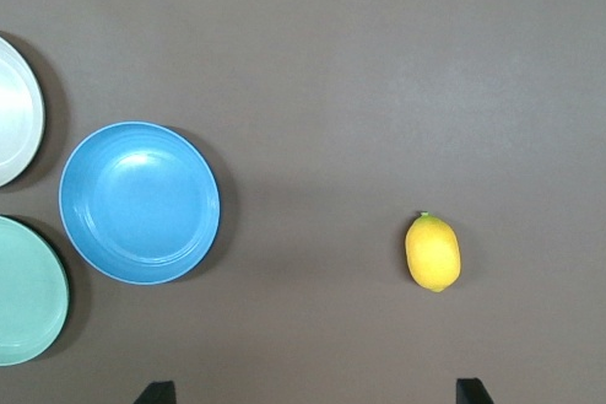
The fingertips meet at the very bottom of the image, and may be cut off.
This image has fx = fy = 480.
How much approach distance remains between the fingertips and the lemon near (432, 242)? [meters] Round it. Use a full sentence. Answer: To be level with the lemon near (432, 242), the gripper must still advance 0.37 meters.
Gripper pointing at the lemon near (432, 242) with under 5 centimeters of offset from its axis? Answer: No.
